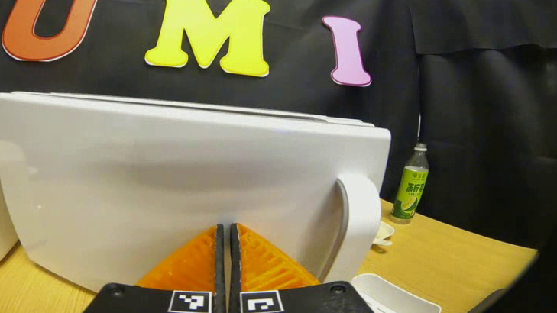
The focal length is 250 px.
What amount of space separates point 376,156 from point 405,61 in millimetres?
901

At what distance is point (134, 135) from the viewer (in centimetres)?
11.9

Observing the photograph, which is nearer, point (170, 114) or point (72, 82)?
point (170, 114)

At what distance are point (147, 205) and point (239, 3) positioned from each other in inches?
26.88

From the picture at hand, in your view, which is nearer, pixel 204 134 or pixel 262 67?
pixel 204 134

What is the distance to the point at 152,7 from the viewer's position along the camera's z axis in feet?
1.485

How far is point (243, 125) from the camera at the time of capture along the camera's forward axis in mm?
137

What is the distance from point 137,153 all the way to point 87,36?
0.552 meters

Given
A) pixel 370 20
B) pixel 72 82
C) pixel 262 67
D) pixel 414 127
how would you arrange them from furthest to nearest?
1. pixel 414 127
2. pixel 370 20
3. pixel 262 67
4. pixel 72 82

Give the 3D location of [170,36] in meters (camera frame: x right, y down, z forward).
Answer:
(-0.263, -0.341, 0.499)

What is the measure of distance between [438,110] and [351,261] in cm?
93.0

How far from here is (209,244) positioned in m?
0.123

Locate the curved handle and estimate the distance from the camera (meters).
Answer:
(353, 225), 0.143 meters

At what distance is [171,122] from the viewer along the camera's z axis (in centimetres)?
12.4

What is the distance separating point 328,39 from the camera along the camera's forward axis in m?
0.682

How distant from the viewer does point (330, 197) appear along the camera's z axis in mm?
167

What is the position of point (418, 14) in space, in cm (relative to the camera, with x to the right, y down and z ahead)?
(67.2, -65.9, 78.0)

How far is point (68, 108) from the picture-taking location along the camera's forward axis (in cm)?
10.2

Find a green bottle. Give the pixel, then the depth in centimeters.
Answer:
(409, 193), 47.5 centimeters
